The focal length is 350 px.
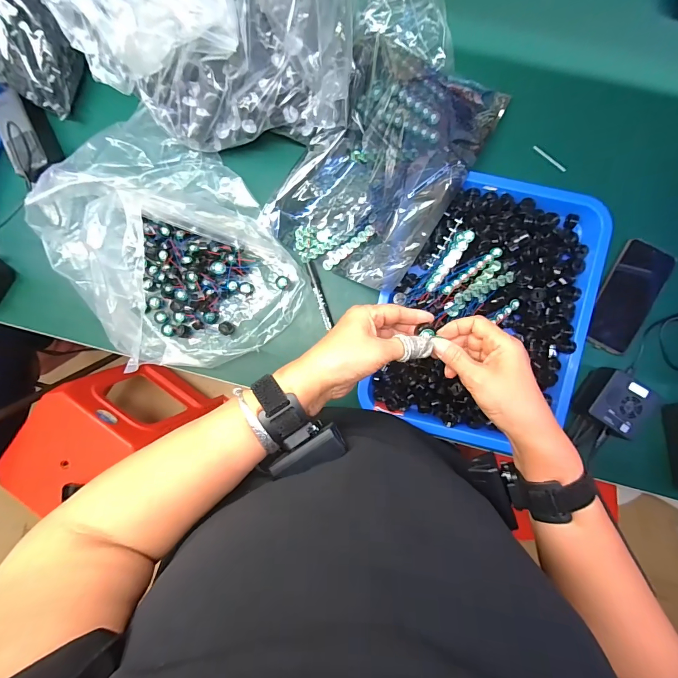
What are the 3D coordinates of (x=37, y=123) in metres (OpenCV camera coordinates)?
(-0.471, -0.336, 0.547)

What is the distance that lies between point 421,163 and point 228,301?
1.166 feet

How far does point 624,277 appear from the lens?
20.26 inches

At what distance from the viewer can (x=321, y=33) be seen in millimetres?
447

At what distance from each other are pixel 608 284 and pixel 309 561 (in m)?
0.576

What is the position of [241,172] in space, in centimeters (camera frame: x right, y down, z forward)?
(-16.4, -28.1, 59.1)

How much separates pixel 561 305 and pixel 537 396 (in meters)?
0.269

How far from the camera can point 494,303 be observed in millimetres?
501

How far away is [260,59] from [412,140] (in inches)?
8.82

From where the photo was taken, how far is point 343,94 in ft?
1.573

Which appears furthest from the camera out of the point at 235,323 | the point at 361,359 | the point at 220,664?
the point at 235,323

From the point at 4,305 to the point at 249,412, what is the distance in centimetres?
58.8

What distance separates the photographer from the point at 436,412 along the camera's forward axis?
532mm

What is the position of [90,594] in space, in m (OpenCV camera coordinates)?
(-0.142, 0.146, 0.201)

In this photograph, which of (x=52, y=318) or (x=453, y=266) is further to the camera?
(x=52, y=318)

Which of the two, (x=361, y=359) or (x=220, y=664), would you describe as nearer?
(x=220, y=664)

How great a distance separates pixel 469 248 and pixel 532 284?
0.109 metres

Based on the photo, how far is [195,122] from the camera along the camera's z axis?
0.483m

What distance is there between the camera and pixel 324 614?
16.5 centimetres

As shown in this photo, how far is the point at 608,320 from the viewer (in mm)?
527

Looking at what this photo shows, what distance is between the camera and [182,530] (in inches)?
10.30

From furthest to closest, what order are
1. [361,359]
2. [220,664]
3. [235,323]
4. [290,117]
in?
[235,323]
[290,117]
[361,359]
[220,664]

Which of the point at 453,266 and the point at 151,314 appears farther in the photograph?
the point at 151,314
